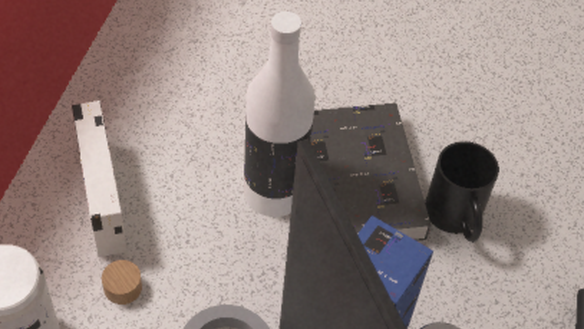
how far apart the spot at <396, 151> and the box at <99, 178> The distance is about 14.6 inches.
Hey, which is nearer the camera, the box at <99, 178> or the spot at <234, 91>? I'd say the box at <99, 178>.
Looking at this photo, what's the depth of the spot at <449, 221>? Maybe 47.3 inches.
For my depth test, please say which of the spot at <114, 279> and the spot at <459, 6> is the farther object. Farther: the spot at <459, 6>
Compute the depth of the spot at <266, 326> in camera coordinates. 43.5 inches or so.
